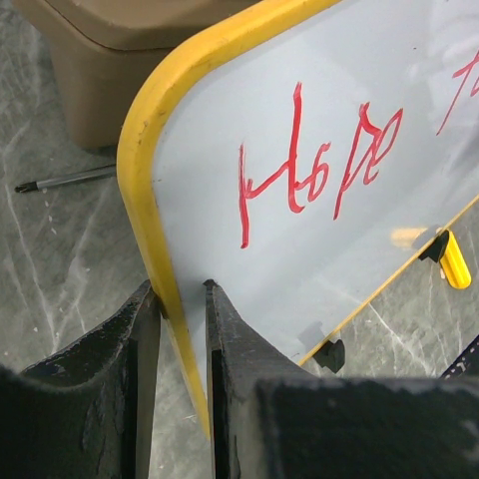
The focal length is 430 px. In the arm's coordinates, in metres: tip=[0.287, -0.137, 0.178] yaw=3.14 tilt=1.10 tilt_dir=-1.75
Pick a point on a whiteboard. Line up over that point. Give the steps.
Whiteboard: at (384, 89)
Spot straight below the gripper: (184, 292)
Gap right in the picture ≈ 0.055 m
Gap up in the picture ≈ 0.065 m
Picture right, in the arm's axes = (cos(yaw), sin(yaw)) = (cos(3.14), sin(3.14)) = (-1.000, 0.002)
Picture up, in the arm's axes = (-sin(yaw), cos(yaw)) = (-0.002, -1.000)
Move = gap right × picture right + gap up × picture up = 0.055 × (-1.000, 0.002) + 0.065 × (-0.002, -1.000) = (-0.055, -0.065) m
Target = tip + move = (0.287, -0.137) + (-0.055, -0.065) = (0.232, -0.202) m
Length of the move = √((-0.055)² + (-0.065)²) = 0.085 m
Lined up before the move (within 0.02 m)? 0.085 ≥ 0.02, so no
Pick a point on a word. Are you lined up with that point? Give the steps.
Word: at (375, 155)
Spot straight below the gripper: (184, 292)
Gap right in the picture ≈ 0.072 m
Gap up in the picture ≈ 0.055 m
Picture right, in the arm's axes = (cos(yaw), sin(yaw)) = (cos(3.14), sin(3.14)) = (-1.000, 0.002)
Picture up, in the arm's axes = (-sin(yaw), cos(yaw)) = (-0.002, -1.000)
Move = gap right × picture right + gap up × picture up = 0.072 × (-1.000, 0.002) + 0.055 × (-0.002, -1.000) = (-0.072, -0.055) m
Target = tip + move = (0.287, -0.137) + (-0.072, -0.055) = (0.215, -0.192) m
Length of the move = √((-0.072)² + (-0.055)²) = 0.091 m
Lined up (within 0.02 m)? 0.091 ≥ 0.02, so no
